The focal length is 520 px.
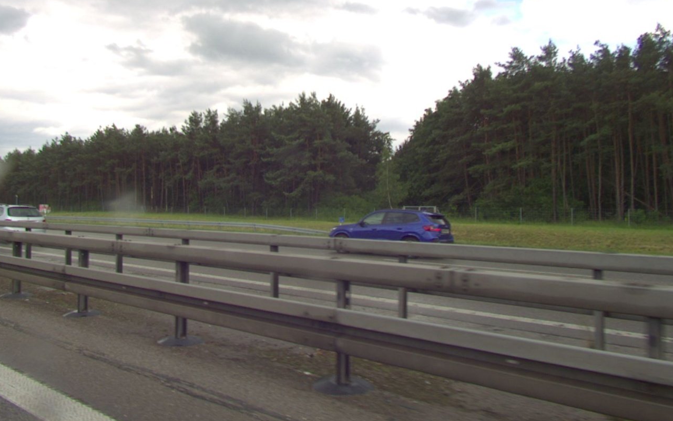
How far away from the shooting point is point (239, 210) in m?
67.8

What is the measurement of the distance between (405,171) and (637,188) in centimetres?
2314

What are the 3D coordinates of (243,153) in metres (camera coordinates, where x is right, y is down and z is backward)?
(-11.04, -6.50, -60.61)

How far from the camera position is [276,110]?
78273 mm

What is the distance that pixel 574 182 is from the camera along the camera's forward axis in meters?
50.2

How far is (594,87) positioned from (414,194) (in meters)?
22.0

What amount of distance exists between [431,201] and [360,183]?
12137 millimetres

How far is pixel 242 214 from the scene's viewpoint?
66466 mm

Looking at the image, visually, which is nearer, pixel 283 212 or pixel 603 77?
pixel 603 77

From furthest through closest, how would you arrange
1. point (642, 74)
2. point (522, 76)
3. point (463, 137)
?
point (463, 137) → point (522, 76) → point (642, 74)

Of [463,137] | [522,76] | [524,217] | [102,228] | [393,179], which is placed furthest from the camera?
[463,137]

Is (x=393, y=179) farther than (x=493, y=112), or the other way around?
(x=393, y=179)

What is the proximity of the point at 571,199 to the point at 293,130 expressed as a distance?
28.8 m

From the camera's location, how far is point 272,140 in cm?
6533

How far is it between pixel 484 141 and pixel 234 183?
2838 centimetres

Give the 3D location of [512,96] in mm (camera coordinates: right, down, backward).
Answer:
(14638, -9384, -46465)

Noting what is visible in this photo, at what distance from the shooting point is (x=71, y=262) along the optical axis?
42.1ft

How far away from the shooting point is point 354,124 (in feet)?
233

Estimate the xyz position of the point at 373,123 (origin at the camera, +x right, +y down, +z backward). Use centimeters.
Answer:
(483, -1133, -7151)

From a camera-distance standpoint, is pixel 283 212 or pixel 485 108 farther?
pixel 283 212

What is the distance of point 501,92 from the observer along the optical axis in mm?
47318

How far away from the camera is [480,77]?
50998mm

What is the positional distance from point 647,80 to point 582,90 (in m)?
4.23
